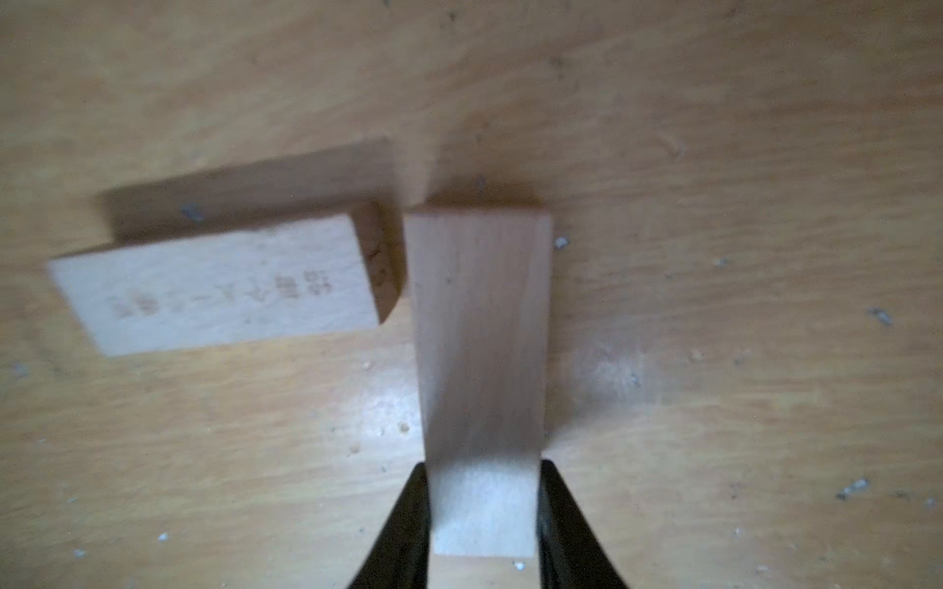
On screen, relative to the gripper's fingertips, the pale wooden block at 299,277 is higher.
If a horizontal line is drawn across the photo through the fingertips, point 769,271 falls above it.
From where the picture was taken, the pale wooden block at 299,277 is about 2.9 inches away.
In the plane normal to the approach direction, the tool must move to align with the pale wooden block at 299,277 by 1.5 inches left and 2.3 inches up.
